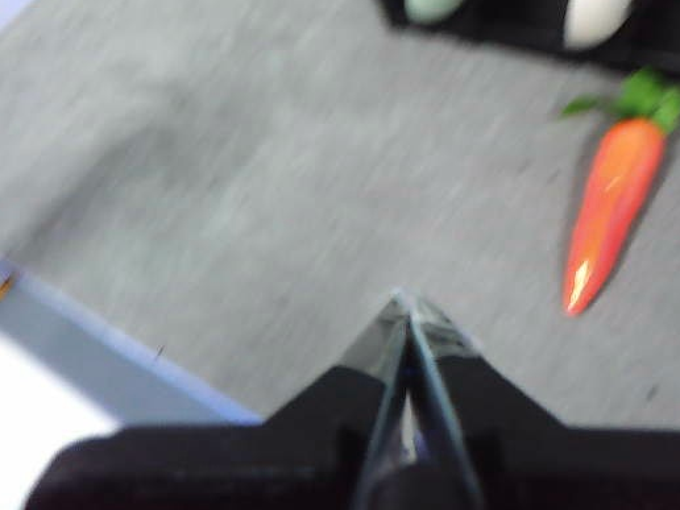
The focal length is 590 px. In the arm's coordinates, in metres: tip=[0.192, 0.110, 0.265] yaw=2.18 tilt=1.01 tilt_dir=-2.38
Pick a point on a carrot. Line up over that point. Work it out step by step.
Carrot: pixel (650, 106)
Where the gripper would land: (511, 501)
Gap right in the picture ≈ 0.124 m
Gap up in the picture ≈ 0.238 m
Picture right, in the arm's axes = (cos(yaw), sin(yaw)) = (cos(2.18), sin(2.18)) = (-0.572, 0.820)
Picture up, in the arm's axes = (-sin(yaw), cos(yaw)) = (-0.820, -0.572)
Move = gap right * picture right + gap up * picture up = 0.124 * (-0.572, 0.820) + 0.238 * (-0.820, -0.572) = (-0.266, -0.034) m
New position = tip + move = (0.192, 0.110) + (-0.266, -0.034) = (-0.074, 0.076) m
Distance to move = sqrt((-0.266)^2 + (-0.034)^2) = 0.268 m
Lined up to begin with (within 0.02 m)? 0.268 >= 0.02, so no
